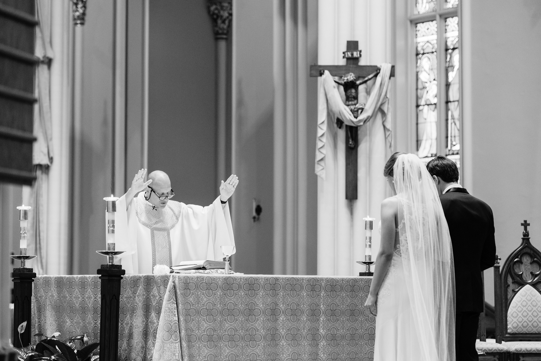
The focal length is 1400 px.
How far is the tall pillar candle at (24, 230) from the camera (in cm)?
1010.2
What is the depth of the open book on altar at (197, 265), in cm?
981.2
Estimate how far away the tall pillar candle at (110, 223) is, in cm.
886.7
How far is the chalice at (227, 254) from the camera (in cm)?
960.2
